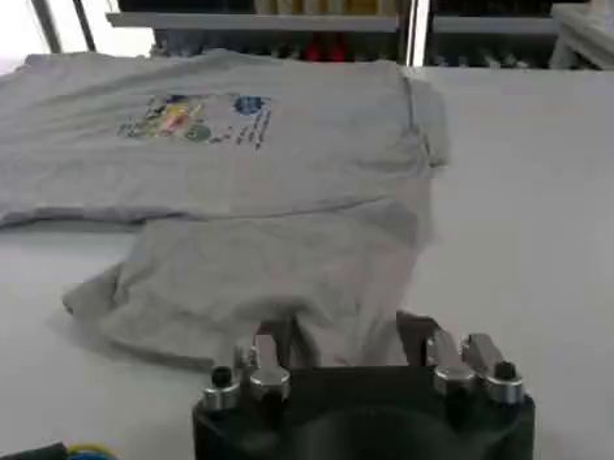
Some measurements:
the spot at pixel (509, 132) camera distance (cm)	37.8
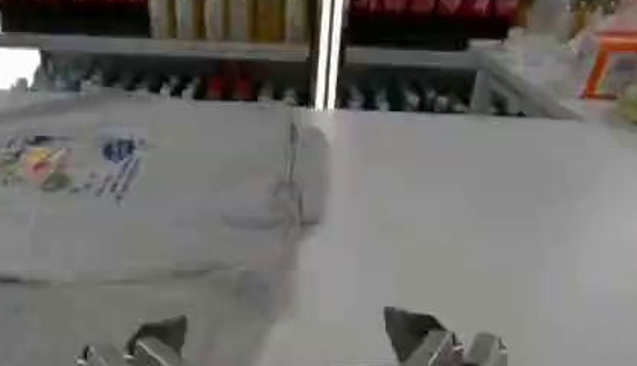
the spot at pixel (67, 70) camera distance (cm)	138.8
